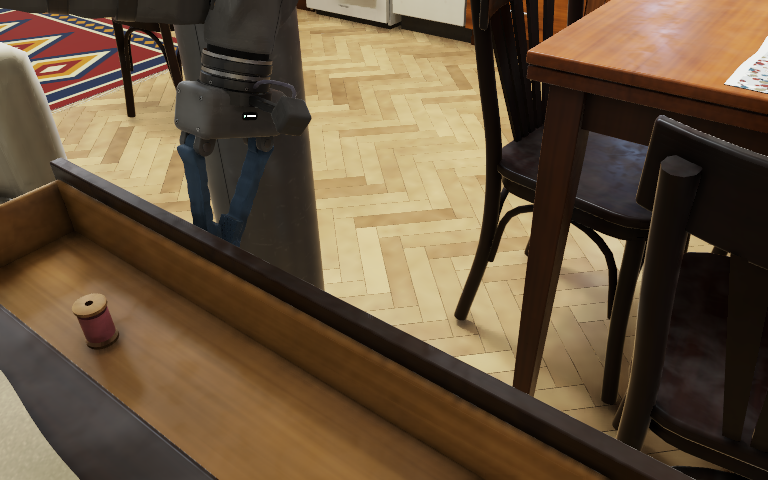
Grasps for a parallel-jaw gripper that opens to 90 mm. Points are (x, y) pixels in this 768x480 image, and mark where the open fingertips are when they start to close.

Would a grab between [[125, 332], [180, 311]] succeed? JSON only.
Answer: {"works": false, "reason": "finger_hits_object"}

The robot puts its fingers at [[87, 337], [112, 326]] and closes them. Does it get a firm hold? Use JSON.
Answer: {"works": false, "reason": "too_narrow"}

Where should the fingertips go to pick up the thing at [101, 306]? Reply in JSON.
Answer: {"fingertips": [[70, 341], [127, 319]]}

